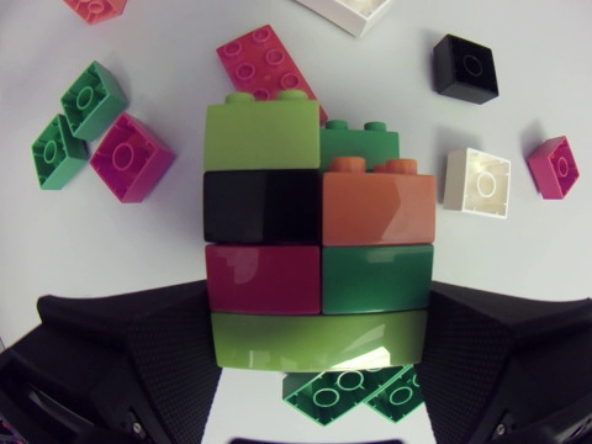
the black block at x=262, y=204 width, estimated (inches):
0.8
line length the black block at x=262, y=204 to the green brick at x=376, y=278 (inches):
1.5
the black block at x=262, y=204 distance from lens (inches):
3.0
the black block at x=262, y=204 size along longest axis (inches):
1.3
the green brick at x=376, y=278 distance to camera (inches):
3.1
